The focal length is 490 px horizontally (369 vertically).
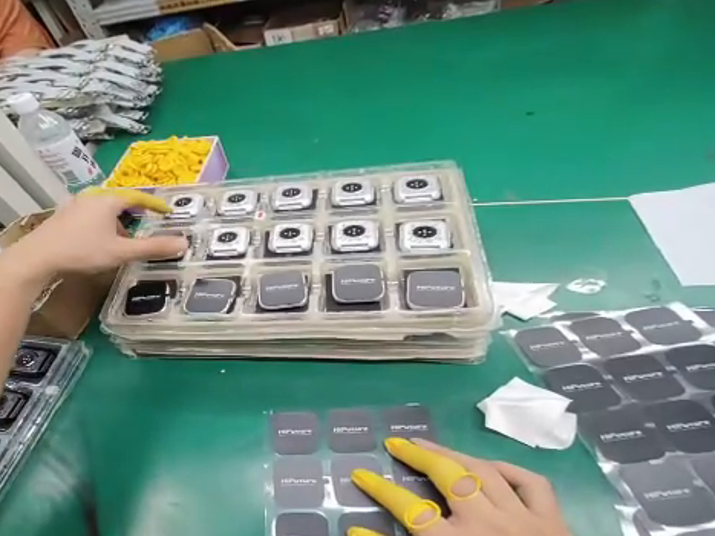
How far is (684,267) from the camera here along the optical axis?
0.48 m

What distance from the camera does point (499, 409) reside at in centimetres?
36.7

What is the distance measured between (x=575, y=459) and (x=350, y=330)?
0.596 feet

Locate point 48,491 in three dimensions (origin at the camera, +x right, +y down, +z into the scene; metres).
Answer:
(-0.251, 0.245, 0.335)

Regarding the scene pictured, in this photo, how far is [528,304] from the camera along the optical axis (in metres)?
0.45

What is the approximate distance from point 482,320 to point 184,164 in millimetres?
392

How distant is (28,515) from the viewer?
31.5 centimetres

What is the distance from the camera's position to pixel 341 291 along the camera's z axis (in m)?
0.38

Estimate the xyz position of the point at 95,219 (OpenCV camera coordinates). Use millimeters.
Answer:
(-197, -50, 337)

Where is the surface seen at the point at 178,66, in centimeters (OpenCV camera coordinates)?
(-44.5, -65.7, 119.0)

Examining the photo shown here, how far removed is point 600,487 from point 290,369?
0.23 m

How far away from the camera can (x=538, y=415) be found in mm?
365

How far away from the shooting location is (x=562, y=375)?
0.40m

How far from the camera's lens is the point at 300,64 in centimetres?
99.5

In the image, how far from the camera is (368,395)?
391 mm
